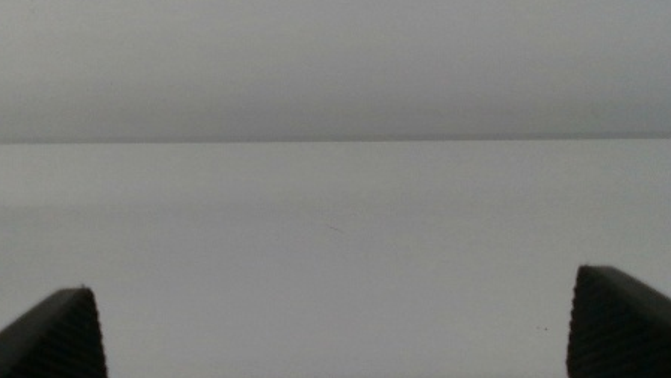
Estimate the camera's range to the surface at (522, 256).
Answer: Maybe 454 mm.
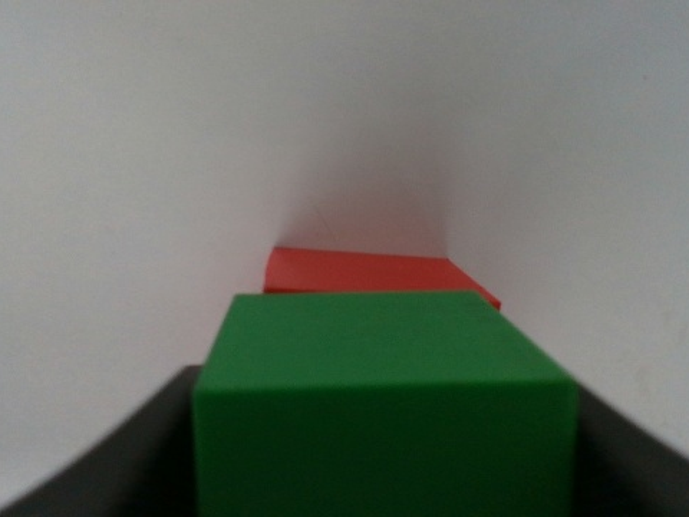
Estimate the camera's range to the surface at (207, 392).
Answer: Maybe 85 mm.
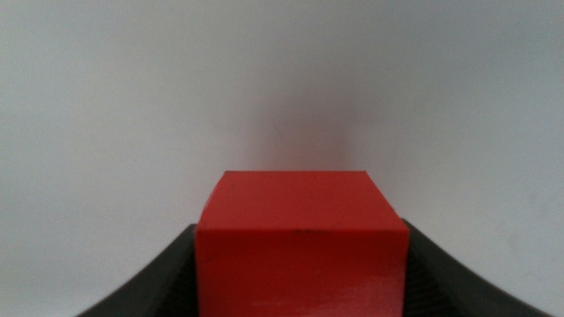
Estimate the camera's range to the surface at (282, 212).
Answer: Maybe 108 mm.
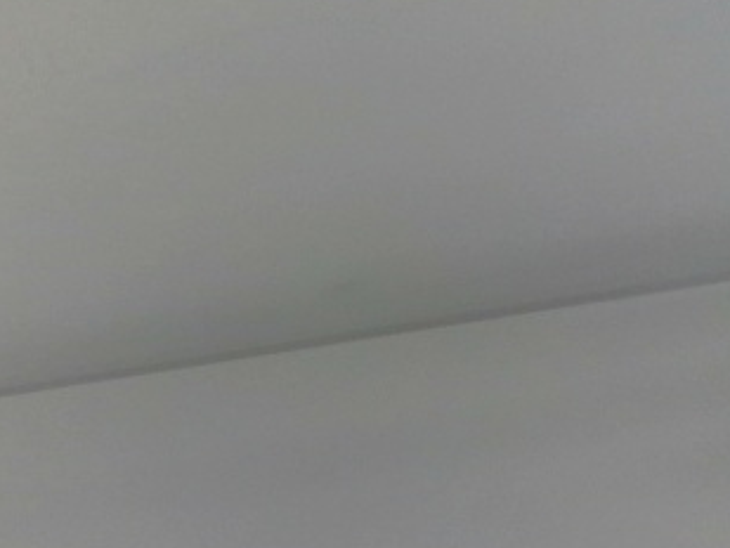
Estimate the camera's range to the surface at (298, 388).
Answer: Maybe 554 mm.
